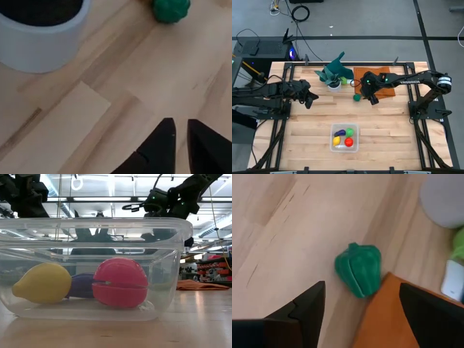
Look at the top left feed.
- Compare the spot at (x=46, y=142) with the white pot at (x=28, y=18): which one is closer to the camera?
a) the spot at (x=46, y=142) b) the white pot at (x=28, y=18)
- b) the white pot at (x=28, y=18)
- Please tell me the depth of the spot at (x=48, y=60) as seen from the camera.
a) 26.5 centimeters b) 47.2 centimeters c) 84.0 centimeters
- a) 26.5 centimeters
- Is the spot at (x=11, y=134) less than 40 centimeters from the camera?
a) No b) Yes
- b) Yes
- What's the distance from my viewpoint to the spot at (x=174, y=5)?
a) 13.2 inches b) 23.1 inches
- a) 13.2 inches
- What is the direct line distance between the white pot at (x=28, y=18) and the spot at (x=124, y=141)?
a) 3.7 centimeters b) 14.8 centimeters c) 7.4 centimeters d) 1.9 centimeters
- b) 14.8 centimeters
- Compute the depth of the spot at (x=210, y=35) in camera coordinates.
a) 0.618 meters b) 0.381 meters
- b) 0.381 meters
